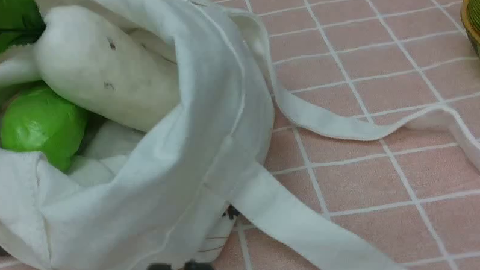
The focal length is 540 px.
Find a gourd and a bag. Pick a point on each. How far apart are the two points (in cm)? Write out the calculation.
Gourd: pixel (43, 124), depth ≈ 30.6 cm
Bag: pixel (153, 198), depth ≈ 22.9 cm
Offset in the image plane ≈ 7.5 cm
Depth offset = 30.6 − 22.9 = 7.7 cm
Distance = √(offset in the image plane² + depth offset²) = √(7.5² + 7.7²) = 10.7 cm
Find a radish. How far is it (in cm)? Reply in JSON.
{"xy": [106, 67], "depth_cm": 30.5}
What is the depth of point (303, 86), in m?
0.387
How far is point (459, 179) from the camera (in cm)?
30.8
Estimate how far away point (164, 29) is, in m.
0.256
